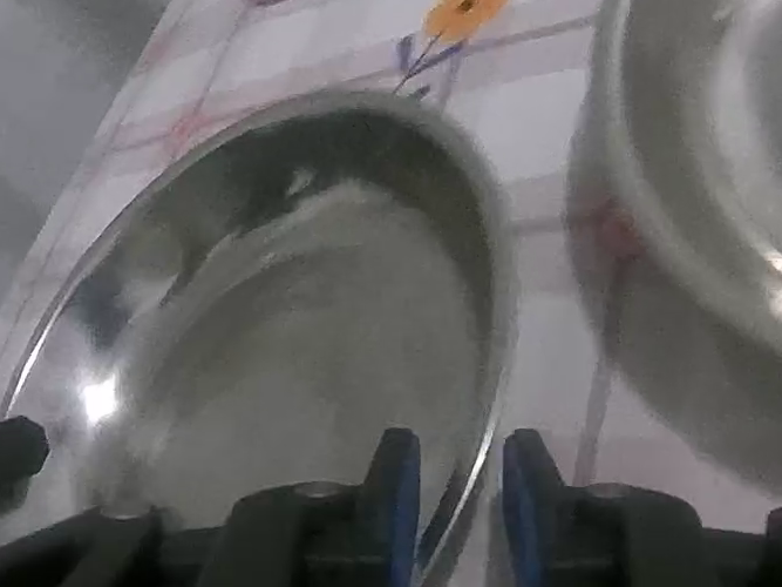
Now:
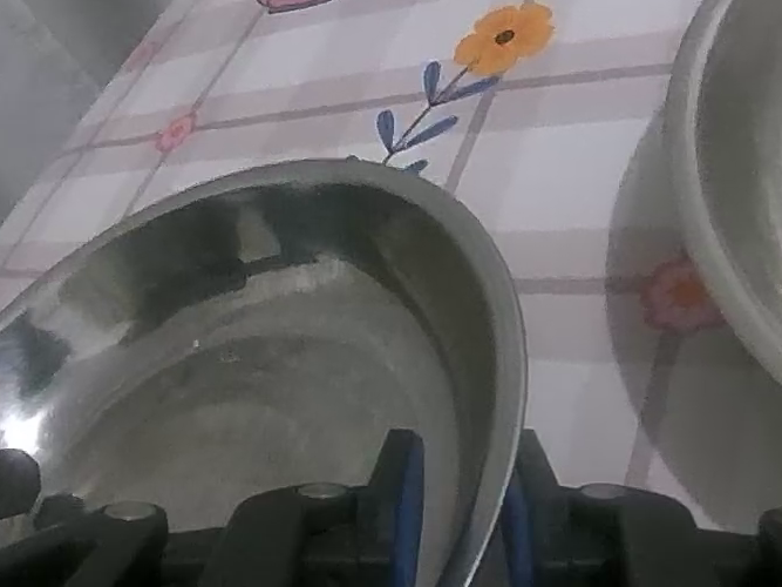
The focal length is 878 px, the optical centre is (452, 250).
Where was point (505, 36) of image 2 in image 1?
[468, 4]
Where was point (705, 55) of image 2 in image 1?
[625, 4]
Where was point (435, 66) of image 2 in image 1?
[407, 39]
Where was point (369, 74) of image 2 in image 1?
[350, 54]
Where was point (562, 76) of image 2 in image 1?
[519, 35]
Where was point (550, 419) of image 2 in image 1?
[522, 349]
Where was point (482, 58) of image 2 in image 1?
[449, 26]
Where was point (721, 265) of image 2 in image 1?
[639, 195]
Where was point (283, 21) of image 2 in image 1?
[269, 13]
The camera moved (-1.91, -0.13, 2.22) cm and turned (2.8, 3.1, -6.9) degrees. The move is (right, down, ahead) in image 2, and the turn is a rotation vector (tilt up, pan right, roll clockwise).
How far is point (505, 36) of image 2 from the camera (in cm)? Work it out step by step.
Match in image 1: (468, 4)
Lens distortion: small
Without the rotation = (468, 4) rotated by (-2.8, -3.1, 6.9) degrees = (447, 50)
Parallax in x = 447 − 505 = -58 px
Pixels from centre = 447 − 452 = -5 px
Depth = (focal length × move right − pixels from centre × move ahead) ÷ parallax = (878 × (-1.91) − (-5) × 2.22) ÷ (-58) = (-1676.98 − (-11.1)) ÷ (-58) = -1665.88 ÷ (-58) = 28.7 cm
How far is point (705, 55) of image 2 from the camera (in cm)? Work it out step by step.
Match in image 1: (625, 4)
Lens distortion: too large to triangulate
Estimated depth ≈ 18.6 cm
